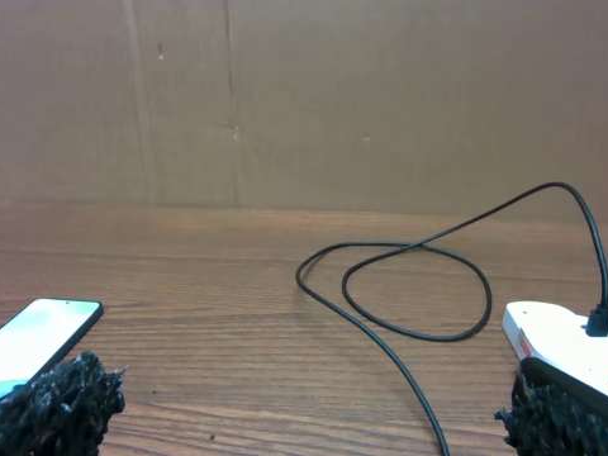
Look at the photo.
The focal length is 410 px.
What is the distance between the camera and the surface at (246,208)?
Maybe 65.0cm.
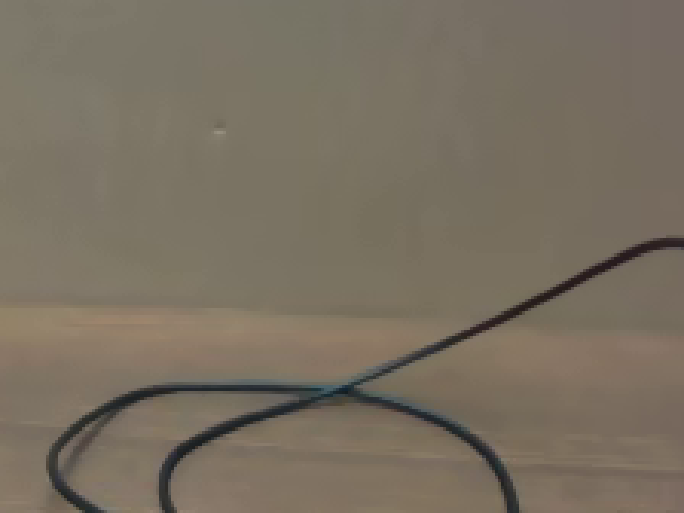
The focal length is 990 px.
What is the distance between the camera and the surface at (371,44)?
Maybe 58.8cm.
